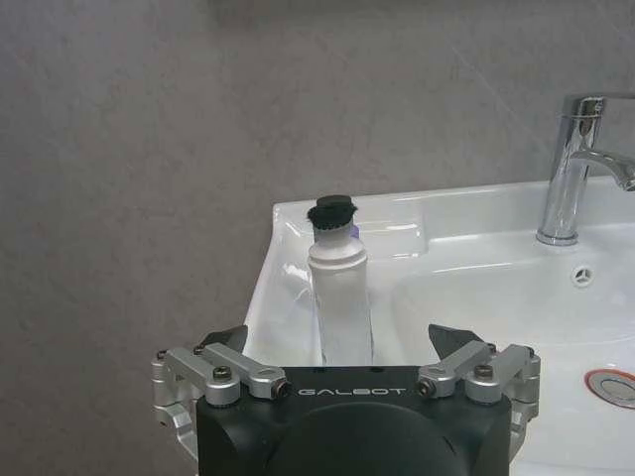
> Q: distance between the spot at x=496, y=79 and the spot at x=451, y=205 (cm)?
17.9
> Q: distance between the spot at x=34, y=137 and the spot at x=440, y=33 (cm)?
57.0
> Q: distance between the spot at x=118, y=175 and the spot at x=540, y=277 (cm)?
60.0
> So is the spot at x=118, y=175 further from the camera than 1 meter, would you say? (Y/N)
N
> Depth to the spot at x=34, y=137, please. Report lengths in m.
0.539
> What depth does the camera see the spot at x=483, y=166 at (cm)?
56.8
